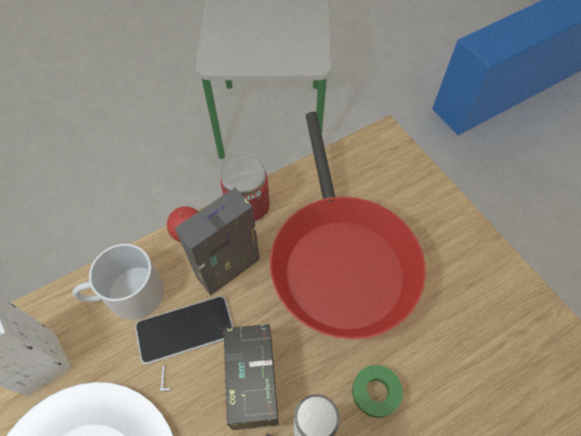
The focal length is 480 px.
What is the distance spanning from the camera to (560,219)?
5.871 feet

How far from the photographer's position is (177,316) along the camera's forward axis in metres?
0.746

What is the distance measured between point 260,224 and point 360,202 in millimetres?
175

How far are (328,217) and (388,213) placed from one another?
99 mm

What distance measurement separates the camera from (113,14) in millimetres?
2364

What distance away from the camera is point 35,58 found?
2.216 metres

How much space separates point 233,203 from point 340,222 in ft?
0.798

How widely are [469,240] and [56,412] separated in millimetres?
688

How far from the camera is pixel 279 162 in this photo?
191.9 centimetres

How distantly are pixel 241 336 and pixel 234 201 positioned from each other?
188 mm

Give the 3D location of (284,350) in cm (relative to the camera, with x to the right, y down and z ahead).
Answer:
(-0.9, 20.0, 72.9)

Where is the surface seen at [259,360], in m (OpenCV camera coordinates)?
(-0.042, 0.193, 0.653)

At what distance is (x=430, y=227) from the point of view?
2.728 ft

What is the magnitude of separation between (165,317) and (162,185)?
1195 mm

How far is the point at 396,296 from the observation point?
76.7cm

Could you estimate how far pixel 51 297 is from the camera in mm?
770

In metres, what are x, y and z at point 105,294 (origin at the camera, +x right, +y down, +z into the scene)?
(-0.290, 0.120, 0.749)

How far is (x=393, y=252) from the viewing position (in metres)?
0.805
